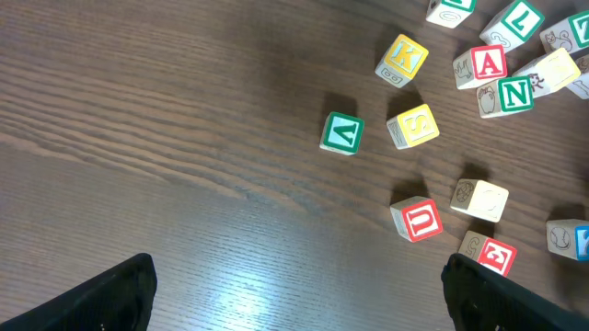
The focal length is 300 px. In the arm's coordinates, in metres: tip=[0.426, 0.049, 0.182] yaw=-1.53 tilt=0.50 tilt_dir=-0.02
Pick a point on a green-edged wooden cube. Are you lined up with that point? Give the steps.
Green-edged wooden cube: pixel (344, 127)
Spot straight below the gripper: (288, 211)
Offset right in the picture ≈ 0.047 m
Offset up in the picture ≈ 0.075 m
Picture right, in the arm's axes = (cos(yaw), sin(yaw)) = (cos(-1.53), sin(-1.53)) = (0.041, -0.999)
Picture up, in the arm's axes = (-sin(yaw), cos(yaw)) = (0.999, 0.041)
Move = offset right * picture right + offset up * picture up = 0.047 * (0.041, -0.999) + 0.075 * (0.999, 0.041) = (0.077, -0.044) m
New position = tip + move = (0.426, 0.049) + (0.077, -0.044) = (0.503, 0.005) m
Length of the move = sqrt(0.077^2 + (-0.044)^2) = 0.089 m
Lined up (within 0.02 m)? 0.089 >= 0.02, so no
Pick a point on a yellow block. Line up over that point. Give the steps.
Yellow block: pixel (406, 56)
Spot straight below the gripper: (288, 211)
Offset right in the picture ≈ 0.102 m
Offset up in the picture ≈ 0.138 m
Picture right, in the arm's axes = (cos(yaw), sin(yaw)) = (cos(-1.53), sin(-1.53)) = (0.041, -0.999)
Picture up, in the arm's axes = (-sin(yaw), cos(yaw)) = (0.999, 0.041)
Move = offset right * picture right + offset up * picture up = 0.102 * (0.041, -0.999) + 0.138 * (0.999, 0.041) = (0.142, -0.096) m
New position = tip + move = (0.426, 0.049) + (0.142, -0.096) = (0.568, -0.047) m
Length of the move = sqrt(0.142^2 + (-0.096)^2) = 0.171 m
Lined up already (within 0.02 m)? 0.171 >= 0.02, so no
